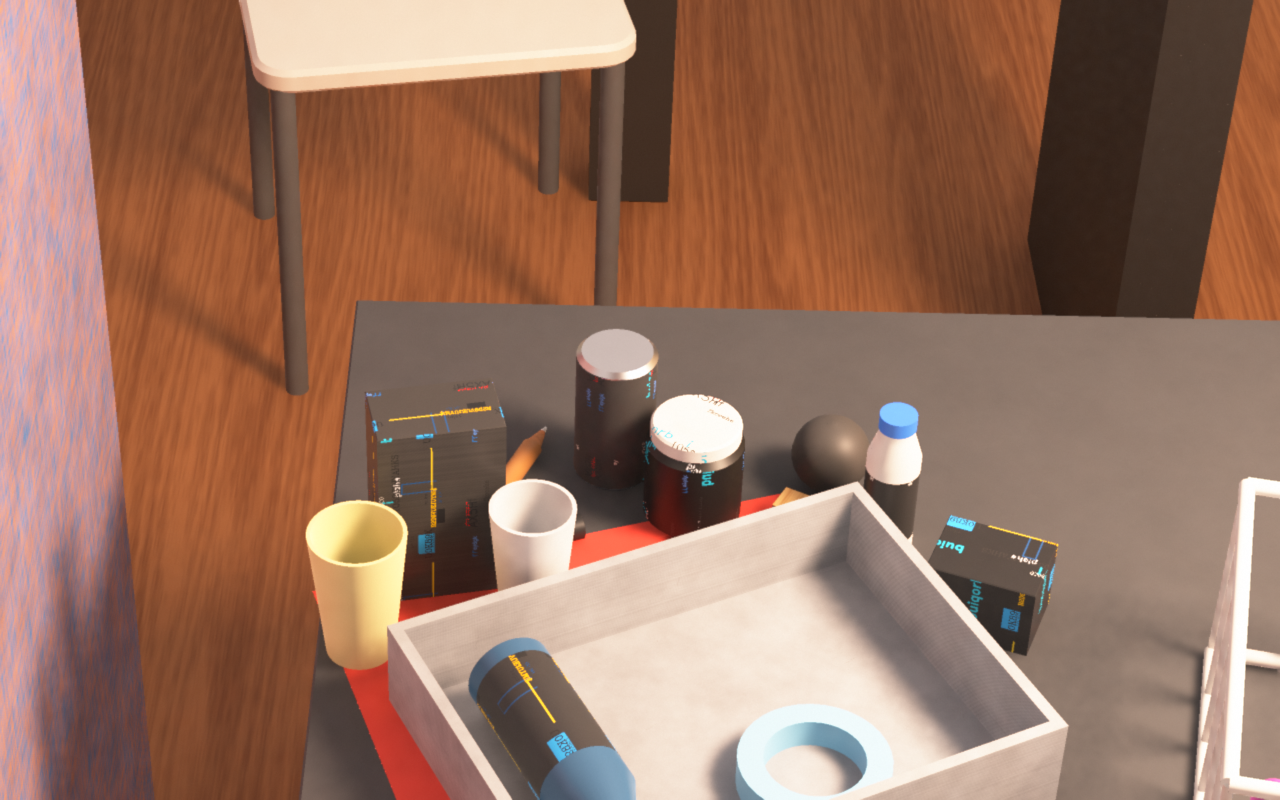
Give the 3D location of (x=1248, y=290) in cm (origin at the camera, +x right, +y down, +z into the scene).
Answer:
(78.9, -14.2, 376.9)

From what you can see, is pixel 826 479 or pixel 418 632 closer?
pixel 418 632

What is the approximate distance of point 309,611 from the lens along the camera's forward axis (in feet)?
10.583

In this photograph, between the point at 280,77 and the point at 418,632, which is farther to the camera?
the point at 280,77

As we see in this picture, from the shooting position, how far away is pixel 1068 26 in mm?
3555

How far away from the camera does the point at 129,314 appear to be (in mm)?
3647

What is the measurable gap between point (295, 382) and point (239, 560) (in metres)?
0.307

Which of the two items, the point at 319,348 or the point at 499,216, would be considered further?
the point at 499,216

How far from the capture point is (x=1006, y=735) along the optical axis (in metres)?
2.148

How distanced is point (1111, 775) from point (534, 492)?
18.94 inches

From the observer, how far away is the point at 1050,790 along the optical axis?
211.5 cm

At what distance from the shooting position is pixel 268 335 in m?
3.623

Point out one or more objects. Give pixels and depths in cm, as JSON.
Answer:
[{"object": "bottle", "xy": [895, 466], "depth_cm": 227.1}]

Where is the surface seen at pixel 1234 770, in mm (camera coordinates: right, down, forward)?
(389, 242, 1901)

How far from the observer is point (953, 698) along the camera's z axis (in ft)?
7.218

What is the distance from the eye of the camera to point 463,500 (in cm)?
222.0

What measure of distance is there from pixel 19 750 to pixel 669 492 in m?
0.541

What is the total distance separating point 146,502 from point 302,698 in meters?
0.380
